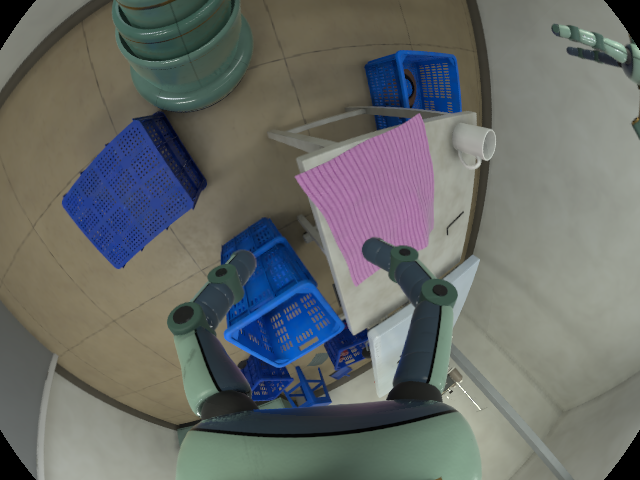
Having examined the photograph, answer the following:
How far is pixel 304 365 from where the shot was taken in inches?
80.74

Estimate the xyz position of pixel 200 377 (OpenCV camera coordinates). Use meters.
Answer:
(-0.026, 0.030, 0.037)

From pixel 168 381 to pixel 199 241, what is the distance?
1.519 metres

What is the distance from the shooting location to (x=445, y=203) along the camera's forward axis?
56.5cm

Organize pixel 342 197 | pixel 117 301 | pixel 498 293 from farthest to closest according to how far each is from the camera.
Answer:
pixel 498 293
pixel 117 301
pixel 342 197

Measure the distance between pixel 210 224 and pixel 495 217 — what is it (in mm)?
2468

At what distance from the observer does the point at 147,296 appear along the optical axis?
3.295ft

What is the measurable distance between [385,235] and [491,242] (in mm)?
2261

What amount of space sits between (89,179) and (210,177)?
0.539 m

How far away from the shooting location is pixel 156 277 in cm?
98.6

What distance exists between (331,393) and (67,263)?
3100mm

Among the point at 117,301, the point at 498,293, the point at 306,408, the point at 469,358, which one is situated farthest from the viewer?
the point at 469,358

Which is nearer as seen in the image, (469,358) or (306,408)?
(306,408)

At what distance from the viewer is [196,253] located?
40.81 inches

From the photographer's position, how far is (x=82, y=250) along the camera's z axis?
70.1cm

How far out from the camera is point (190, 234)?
3.204 feet

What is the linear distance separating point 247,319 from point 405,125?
0.661 m

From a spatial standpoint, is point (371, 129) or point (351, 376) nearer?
point (371, 129)

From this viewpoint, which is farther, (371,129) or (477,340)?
(477,340)

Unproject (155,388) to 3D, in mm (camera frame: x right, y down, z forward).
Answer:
(-1558, 1406, 1382)

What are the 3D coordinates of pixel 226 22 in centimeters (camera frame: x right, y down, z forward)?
(-21.5, -50.0, 30.8)

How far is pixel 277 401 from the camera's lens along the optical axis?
6.764ft

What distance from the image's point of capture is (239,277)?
0.257ft
